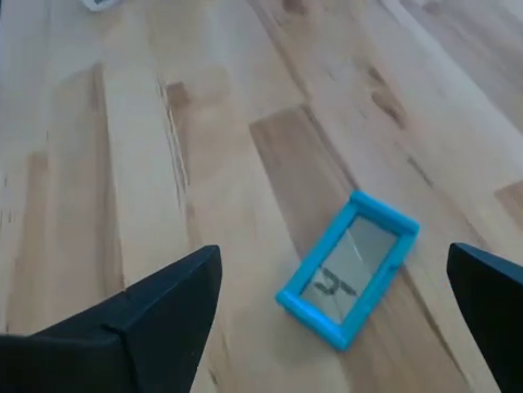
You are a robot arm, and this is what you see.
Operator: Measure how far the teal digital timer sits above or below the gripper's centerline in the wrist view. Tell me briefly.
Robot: Estimate: 0.038 m down.
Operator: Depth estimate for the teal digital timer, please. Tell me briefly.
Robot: 0.163 m or so.
